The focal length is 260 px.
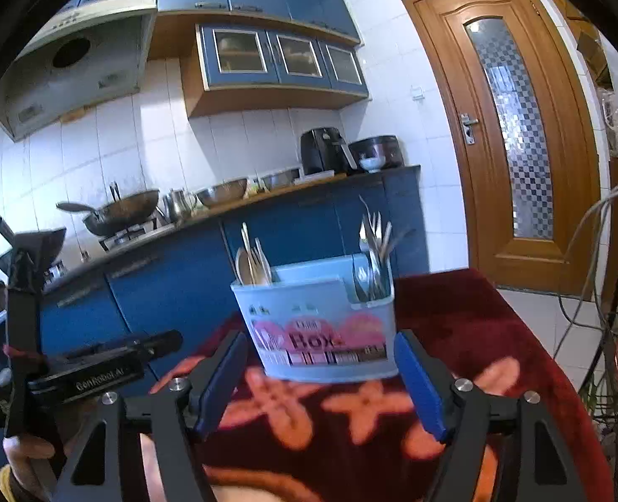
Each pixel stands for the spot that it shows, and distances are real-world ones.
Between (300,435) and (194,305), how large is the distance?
0.589 meters

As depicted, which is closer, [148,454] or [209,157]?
[148,454]

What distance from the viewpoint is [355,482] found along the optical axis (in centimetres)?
14.6

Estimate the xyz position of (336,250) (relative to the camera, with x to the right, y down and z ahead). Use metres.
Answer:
(0.113, -0.002, 1.056)

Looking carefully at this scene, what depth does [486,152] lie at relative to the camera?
1089 millimetres

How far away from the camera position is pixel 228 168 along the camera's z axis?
126.2 centimetres

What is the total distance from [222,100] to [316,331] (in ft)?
3.886

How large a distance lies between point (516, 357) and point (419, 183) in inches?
57.61

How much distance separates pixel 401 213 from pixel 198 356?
1.259 metres

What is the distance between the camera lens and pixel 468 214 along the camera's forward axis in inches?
51.32

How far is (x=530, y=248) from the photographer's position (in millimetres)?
1048

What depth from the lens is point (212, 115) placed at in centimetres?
117.5

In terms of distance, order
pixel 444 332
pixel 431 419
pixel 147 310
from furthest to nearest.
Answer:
pixel 147 310 > pixel 444 332 > pixel 431 419

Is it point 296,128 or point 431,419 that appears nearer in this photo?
point 431,419

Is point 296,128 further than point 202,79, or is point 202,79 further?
point 296,128

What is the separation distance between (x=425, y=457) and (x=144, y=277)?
723 mm

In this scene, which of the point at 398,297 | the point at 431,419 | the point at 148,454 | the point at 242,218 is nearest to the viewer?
the point at 431,419

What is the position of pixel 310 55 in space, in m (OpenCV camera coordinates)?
(-0.006, -1.125, 1.166)

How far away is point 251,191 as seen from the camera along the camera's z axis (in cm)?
128.4

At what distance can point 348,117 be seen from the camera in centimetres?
169.5

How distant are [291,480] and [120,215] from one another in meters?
0.840

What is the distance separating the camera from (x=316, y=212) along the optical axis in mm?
980

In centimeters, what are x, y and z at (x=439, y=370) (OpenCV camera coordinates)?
(4.8, 4.4, 7.8)
